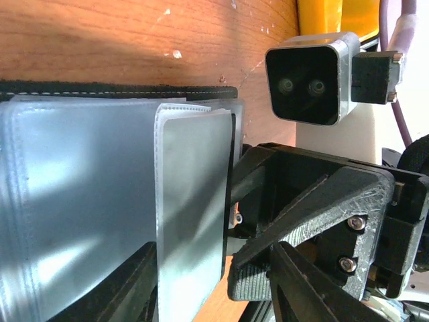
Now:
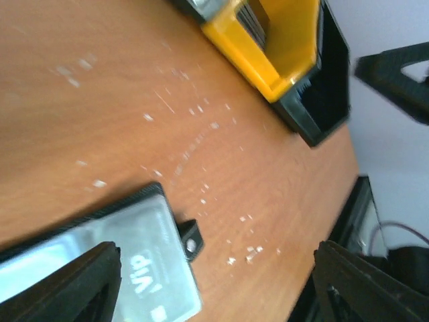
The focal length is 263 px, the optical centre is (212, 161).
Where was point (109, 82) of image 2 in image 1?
out of view
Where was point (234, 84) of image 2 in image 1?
[292, 25]
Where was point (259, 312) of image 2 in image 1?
hidden
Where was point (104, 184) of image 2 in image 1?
[181, 58]
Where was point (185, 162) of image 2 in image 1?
[244, 82]
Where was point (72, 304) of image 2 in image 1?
on the gripper
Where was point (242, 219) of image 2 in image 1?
hidden
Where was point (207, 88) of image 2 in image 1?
[277, 12]
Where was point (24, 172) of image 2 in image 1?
out of view
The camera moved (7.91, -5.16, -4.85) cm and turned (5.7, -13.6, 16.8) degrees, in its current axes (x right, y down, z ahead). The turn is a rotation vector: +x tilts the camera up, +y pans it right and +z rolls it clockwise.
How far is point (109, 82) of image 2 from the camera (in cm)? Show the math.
Same point in image 1: out of view, so can't triangulate
Depth ≈ 19.7 cm
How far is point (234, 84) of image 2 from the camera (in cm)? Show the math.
Same point in image 1: (292, 25)
Lens distortion: small
Corrected for the turn = (292, 25) rotated by (-5.7, 13.6, -16.8) degrees = (317, 20)
Shift in x = 317 - 234 = 83 px
Pixels from centre = 317 - 212 = 105 px
Depth = (focal length · move right - pixels from centre · move ahead) / shift = (263 · 7.91 - 105 · (-4.85)) / 83 = (2080.33 - (-509.25)) / 83 = 2589.58 / 83 = 31.2 cm
